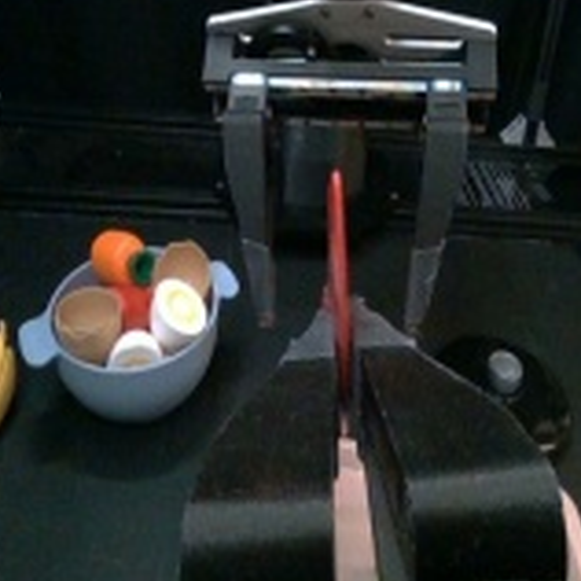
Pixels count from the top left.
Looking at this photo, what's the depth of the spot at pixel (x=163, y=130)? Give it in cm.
That's 92.6 cm.
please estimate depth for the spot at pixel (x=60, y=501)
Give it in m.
I'd say 0.421 m.
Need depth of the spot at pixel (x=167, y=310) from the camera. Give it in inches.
The depth is 17.9 in.
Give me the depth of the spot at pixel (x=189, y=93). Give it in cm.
Looks like 95.6 cm.
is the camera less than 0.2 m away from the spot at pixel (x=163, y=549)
no
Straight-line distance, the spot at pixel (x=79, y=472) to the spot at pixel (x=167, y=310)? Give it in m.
I'd say 0.108 m.
